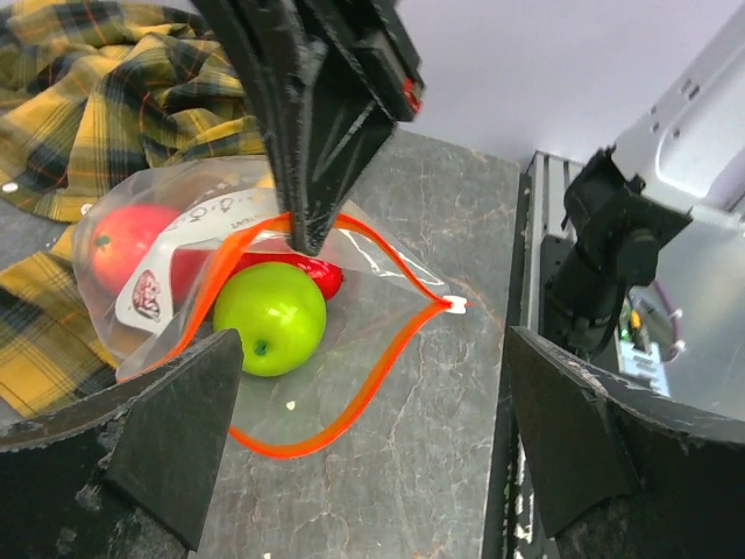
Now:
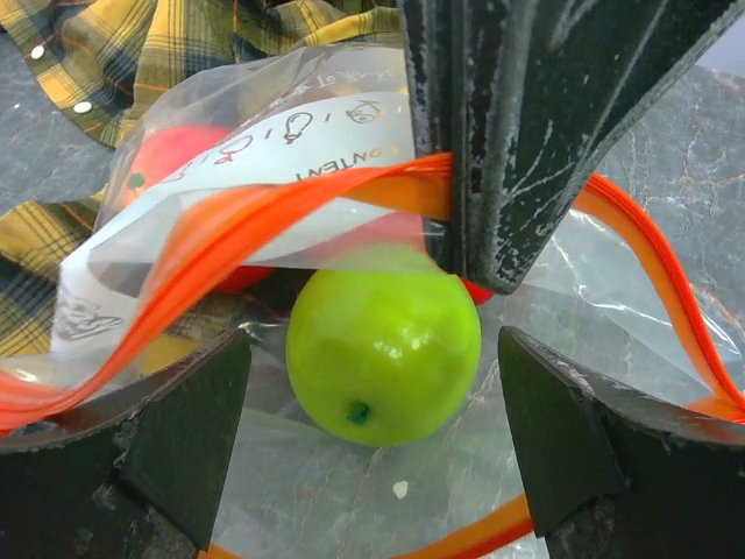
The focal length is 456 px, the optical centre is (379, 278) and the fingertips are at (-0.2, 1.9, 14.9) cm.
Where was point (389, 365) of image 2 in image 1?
[277, 321]
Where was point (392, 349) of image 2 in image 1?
[279, 313]
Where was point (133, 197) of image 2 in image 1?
[105, 249]
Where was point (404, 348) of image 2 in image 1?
[286, 312]
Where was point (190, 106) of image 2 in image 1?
[142, 192]
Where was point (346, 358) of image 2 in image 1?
[253, 317]
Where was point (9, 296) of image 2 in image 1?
[5, 320]
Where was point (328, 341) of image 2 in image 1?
[242, 309]
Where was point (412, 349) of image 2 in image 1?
[291, 311]
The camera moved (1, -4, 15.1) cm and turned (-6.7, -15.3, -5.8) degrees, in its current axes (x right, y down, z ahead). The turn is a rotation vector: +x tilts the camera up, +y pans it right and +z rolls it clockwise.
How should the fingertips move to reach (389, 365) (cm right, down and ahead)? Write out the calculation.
Match in image 1: (277, 321)
Lens distortion: small
Corrected for the turn = (277, 321) rotated by (6.7, 15.3, 5.8) degrees = (399, 263)
Shift in y = 263 − 365 = -102 px
Pixels from centre = 263 − 278 = -15 px
Depth = (focal length × move down − pixels from centre × move ahead) / shift = (456 × (-4) − (-15) × 15.1) / (-102) = (-1824 − (-226.5)) / (-102) = -1597.5 / (-102) = 15.7 cm
Right of the camera = (x − centre x) × depth / focal length = (389 − 379) × 15.7 / 456 = 0.3 cm
Down from the camera = (y − centre y) × depth / focal length = (365 − 278) × 15.7 / 456 = 3.0 cm
From the fingertips = (right, down, depth) − fingertips = (0.3, 3.0, 15.7) − (-0.2, 1.9, 14.9) = (0.5, 1.1, 0.8) cm
Between the fingers? maybe
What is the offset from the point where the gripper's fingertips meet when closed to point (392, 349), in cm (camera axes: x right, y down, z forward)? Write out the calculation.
Match in image 1: (279, 313)
Lens distortion: small
Corrected for the turn = (279, 313) rotated by (6.7, 15.3, 5.8) degrees = (402, 255)
Shift in y = 255 − 349 = -94 px
Pixels from centre = 255 − 278 = -23 px
Depth = (focal length × move down − pixels from centre × move ahead) / shift = (456 × (-4) − (-23) × 15.1) / (-94) = (-1824 − (-347.3)) / (-94) = -1476.7 / (-94) = 15.7 cm
Right of the camera = (x − centre x) × depth / focal length = (392 − 379) × 15.7 / 456 = 0.4 cm
Down from the camera = (y − centre y) × depth / focal length = (349 − 278) × 15.7 / 456 = 2.4 cm
From the fingertips = (right, down, depth) − fingertips = (0.4, 2.4, 15.7) − (-0.2, 1.9, 14.9) = (0.6, 0.5, 0.8) cm
Between the fingers? yes
